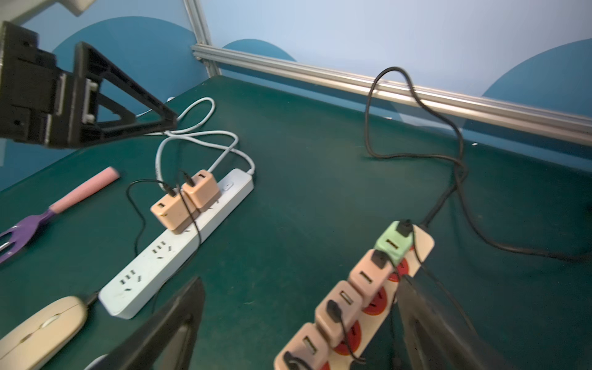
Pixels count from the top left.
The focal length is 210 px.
If the white strip located at (x=150, y=265) and the beige strip located at (x=424, y=244) got mixed up and traded places, where would the white strip located at (x=150, y=265) sit relative to the beige strip located at (x=424, y=244) afterward, right or left?
Answer: right
Using clock directions with 12 straight ahead, is the white strip located at (x=150, y=265) nearer 3 o'clock or 9 o'clock for someone in front of the camera facing it?
Answer: 3 o'clock
